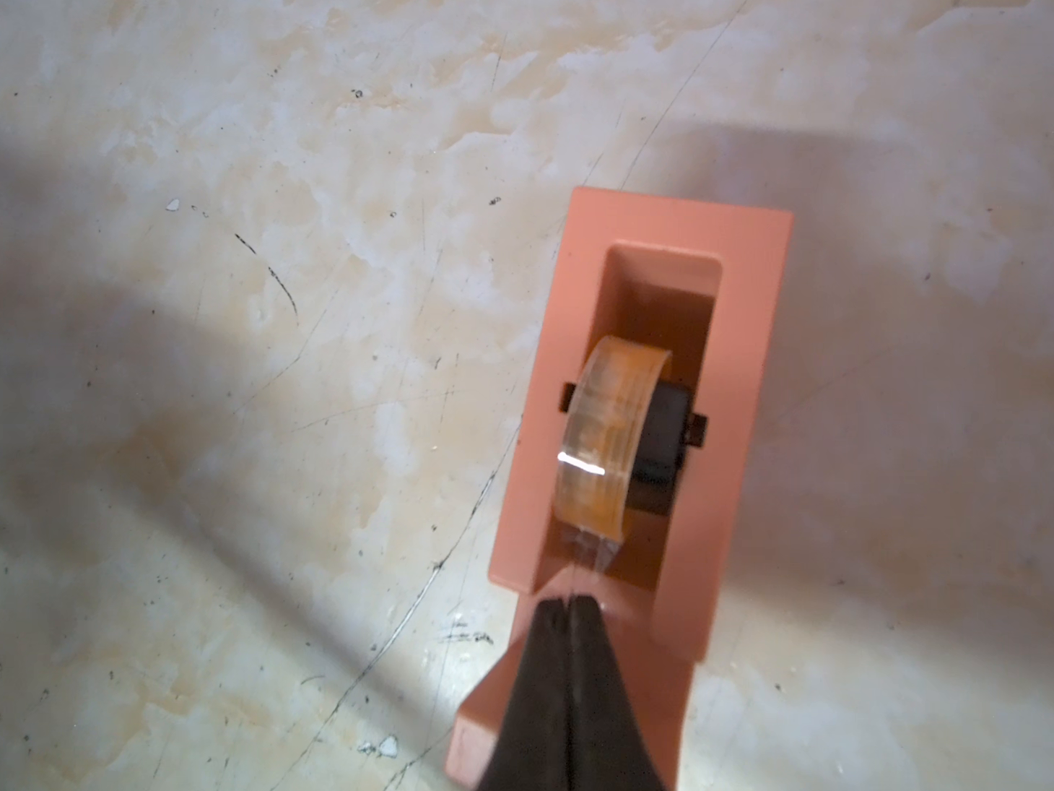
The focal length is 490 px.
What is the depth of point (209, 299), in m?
0.21
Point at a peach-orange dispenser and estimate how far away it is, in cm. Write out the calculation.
Pixel: (632, 446)
Edge pixels: (510, 474), (732, 523)
Size in the image = √((732 − 510)² + (523 − 474)²) = 227 px
Actual size ≈ 4.4 cm
Distance = focal length × actual size / size in the image = 490 × 4.4 / 227 = 9.5 cm
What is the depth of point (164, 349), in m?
0.21
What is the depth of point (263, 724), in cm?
17.5
